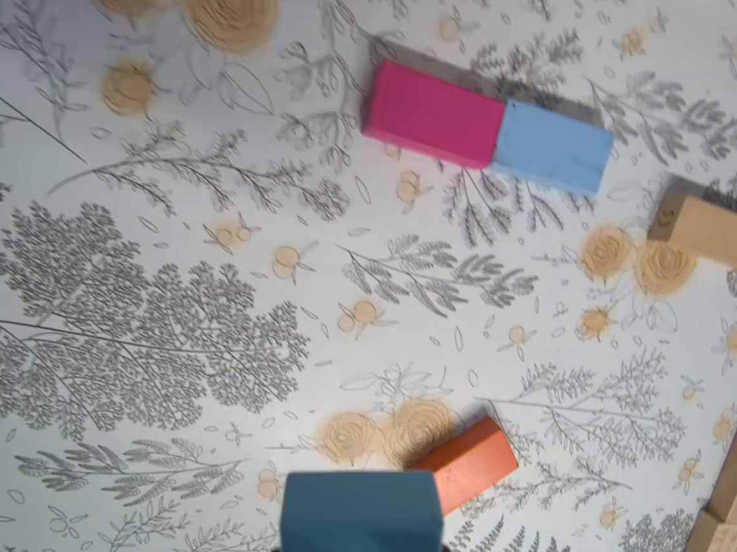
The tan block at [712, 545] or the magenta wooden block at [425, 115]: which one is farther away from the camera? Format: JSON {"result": "tan block"}
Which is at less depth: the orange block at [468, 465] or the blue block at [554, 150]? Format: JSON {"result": "blue block"}
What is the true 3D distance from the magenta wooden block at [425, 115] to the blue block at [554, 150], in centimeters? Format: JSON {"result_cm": 6.6}
